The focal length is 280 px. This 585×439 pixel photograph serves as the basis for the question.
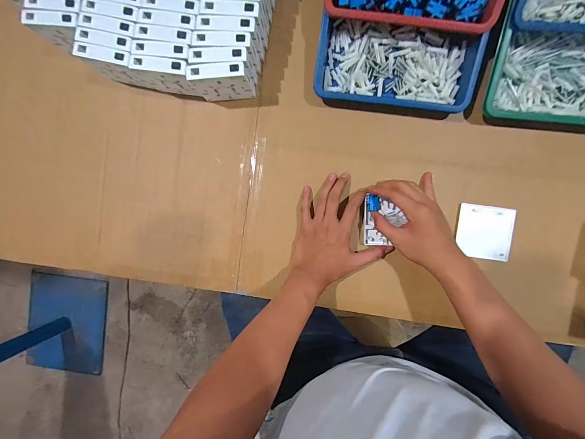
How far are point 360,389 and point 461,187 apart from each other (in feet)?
1.218

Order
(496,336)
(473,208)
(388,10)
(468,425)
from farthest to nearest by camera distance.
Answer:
(473,208)
(388,10)
(496,336)
(468,425)

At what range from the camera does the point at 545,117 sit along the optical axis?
1.456 feet

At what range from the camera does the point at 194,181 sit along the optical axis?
510mm

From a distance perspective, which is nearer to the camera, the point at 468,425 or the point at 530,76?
the point at 468,425

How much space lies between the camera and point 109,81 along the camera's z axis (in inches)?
20.01

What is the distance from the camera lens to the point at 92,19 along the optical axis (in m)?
0.417

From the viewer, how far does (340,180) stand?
18.21 inches

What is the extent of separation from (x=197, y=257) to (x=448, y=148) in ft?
1.565

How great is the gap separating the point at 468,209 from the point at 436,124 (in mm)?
152

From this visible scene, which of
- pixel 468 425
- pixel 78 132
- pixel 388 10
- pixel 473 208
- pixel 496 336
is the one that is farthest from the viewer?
pixel 78 132

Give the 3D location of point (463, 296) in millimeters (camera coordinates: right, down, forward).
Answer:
(226, 102, 371)

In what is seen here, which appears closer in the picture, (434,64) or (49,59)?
(434,64)

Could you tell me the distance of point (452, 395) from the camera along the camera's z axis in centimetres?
32.4

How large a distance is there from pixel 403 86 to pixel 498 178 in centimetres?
22.7

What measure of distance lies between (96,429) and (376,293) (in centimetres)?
176.3

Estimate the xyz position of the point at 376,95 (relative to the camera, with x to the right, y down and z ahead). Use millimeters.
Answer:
(139, -205, 463)

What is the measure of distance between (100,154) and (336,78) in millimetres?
444

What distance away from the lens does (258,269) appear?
499 mm

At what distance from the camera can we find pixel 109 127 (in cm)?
51.2

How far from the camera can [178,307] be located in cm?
128.0

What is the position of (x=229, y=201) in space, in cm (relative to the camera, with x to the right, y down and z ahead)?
(-11.3, -3.3, 50.0)

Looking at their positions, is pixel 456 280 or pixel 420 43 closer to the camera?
pixel 456 280
